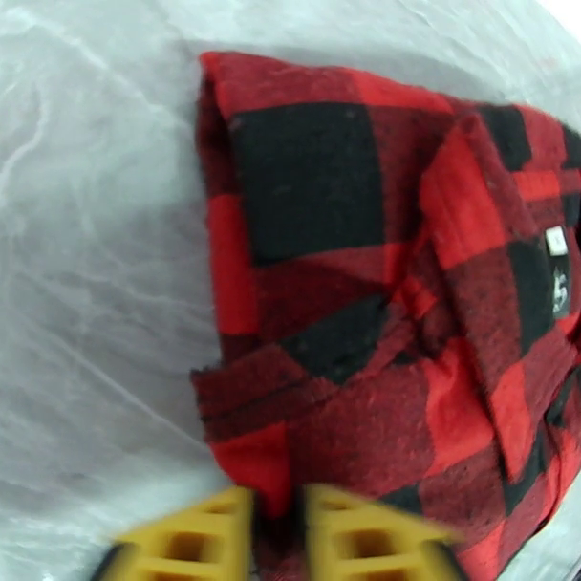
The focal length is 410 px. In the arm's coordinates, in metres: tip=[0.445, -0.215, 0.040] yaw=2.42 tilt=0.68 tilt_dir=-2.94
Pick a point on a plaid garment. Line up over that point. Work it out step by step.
Plaid garment: at (403, 368)
Spot straight below the gripper: (276, 485)
Gap right in the picture ≈ 0.039 m
Gap up in the picture ≈ 0.030 m
Picture right, in the arm's axes = (cos(yaw), sin(yaw)) = (cos(2.42), sin(2.42)) = (-0.751, 0.661)
Picture up, in the arm's axes = (-sin(yaw), cos(yaw)) = (-0.661, -0.751)
Move = gap right * picture right + gap up * picture up = 0.039 * (-0.751, 0.661) + 0.030 * (-0.661, -0.751) = (-0.049, 0.003) m
Goal = tip + move = (0.445, -0.215) + (-0.049, 0.003) = (0.396, -0.212) m
Distance to move = sqrt((-0.049)^2 + 0.003^2) = 0.049 m
Lined up to begin with (within 0.02 m)? 0.049 >= 0.02, so no
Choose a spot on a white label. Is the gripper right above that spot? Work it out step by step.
White label: at (554, 234)
Spot straight below the gripper: (276, 485)
Gap right in the picture ≈ 0.146 m
Gap up in the picture ≈ 0.085 m
Picture right, in the arm's axes = (cos(yaw), sin(yaw)) = (cos(2.42), sin(2.42)) = (-0.751, 0.661)
Picture up, in the arm's axes = (-sin(yaw), cos(yaw)) = (-0.661, -0.751)
Move = gap right * picture right + gap up * picture up = 0.146 * (-0.751, 0.661) + 0.085 * (-0.661, -0.751) = (-0.166, 0.033) m
Goal = tip + move = (0.445, -0.215) + (-0.166, 0.033) = (0.279, -0.182) m
Distance to move = sqrt((-0.166)^2 + 0.033^2) = 0.169 m
Lined up (within 0.02 m)? 0.169 >= 0.02, so no
